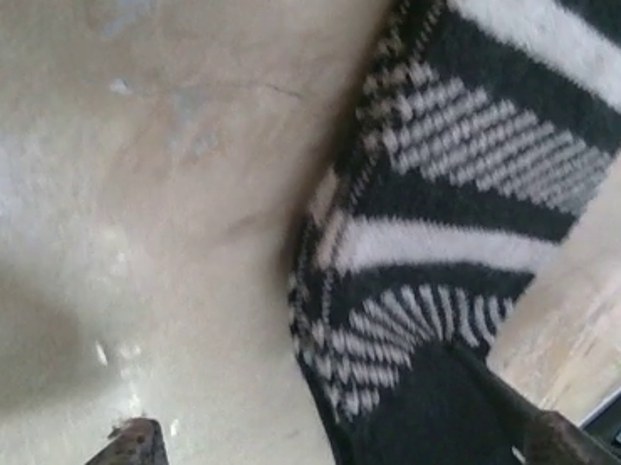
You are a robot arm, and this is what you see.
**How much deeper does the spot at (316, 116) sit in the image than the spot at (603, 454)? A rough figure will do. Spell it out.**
two centimetres

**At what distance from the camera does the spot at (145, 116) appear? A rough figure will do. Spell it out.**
eight centimetres

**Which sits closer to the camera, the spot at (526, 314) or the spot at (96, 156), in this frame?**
the spot at (96, 156)

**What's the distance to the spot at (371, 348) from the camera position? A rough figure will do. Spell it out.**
twelve centimetres

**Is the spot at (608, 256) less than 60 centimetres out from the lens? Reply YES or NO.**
YES

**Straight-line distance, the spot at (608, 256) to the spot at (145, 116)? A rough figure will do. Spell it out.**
nineteen centimetres

